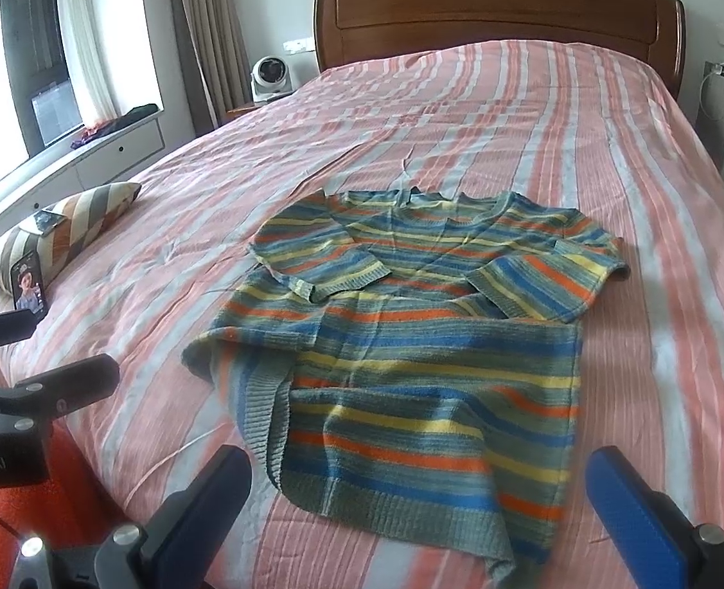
Query: delta depth point [640, 344] vs point [490, 479]? Answer in a sentence.
Result: The gap is 8.0 cm.
Query: Checking: how far is point [633, 336] from my camera right now? Tell me briefly.
Result: Maybe 31.5 cm.
Query: I'm trying to tell which is farther from the camera, point [424, 475] or point [506, 250]. Answer in a sentence.
Result: Point [506, 250] sits farther back.
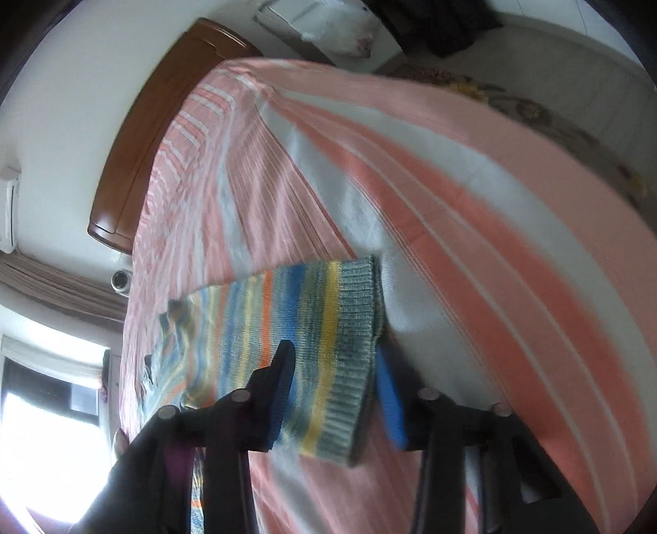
Query: delta depth point [360, 400] vs point [538, 370]? Answer in a sentence.
Result: The gap is 3.9 cm.
Query: Checking: how far is point [534, 252] from my camera right now? Tell me briefly.
Result: Maybe 7.9 cm.
Query: I'm trying to tell which is farther from the camera, point [261, 457] or point [149, 118]. Answer in a sentence.
Result: Point [149, 118] sits farther back.
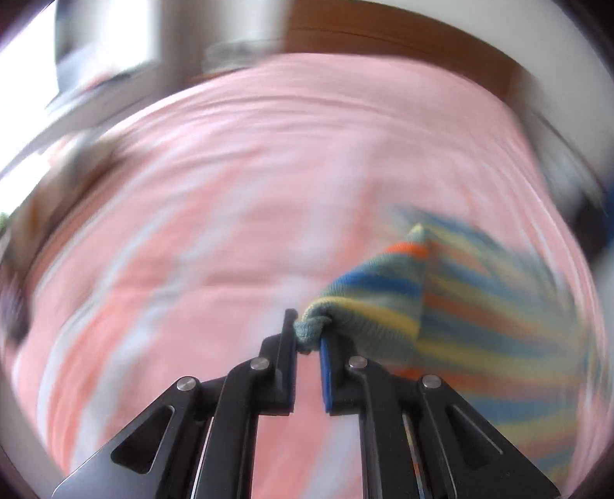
Query: delta depth point [441, 254] vs point [168, 316]? Answer in a sentence.
Result: The gap is 7.9 cm.
Query: Checking: how far is point [245, 254] from my camera right now? Tell me briefly.
Result: Maybe 22.4 cm.
Query: I'm trying to tell which is farther from the camera, point [495, 170] or point [154, 222]. Answer in a sentence.
Result: Point [495, 170] sits farther back.
